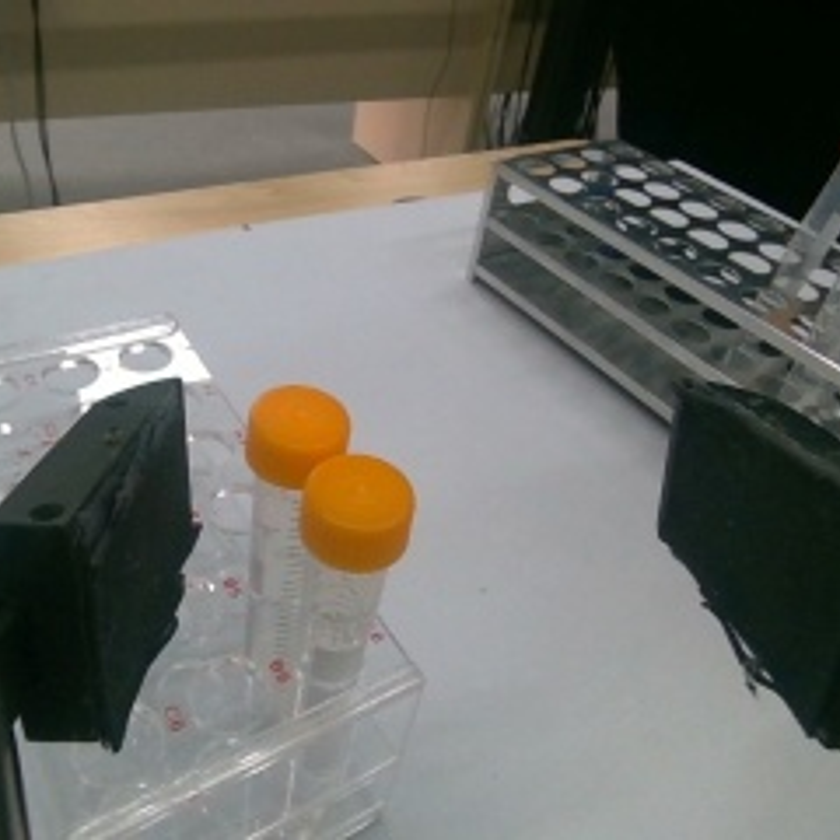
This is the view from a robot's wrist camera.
The width of the orange cap at (358, 488) is 0.8 inches.
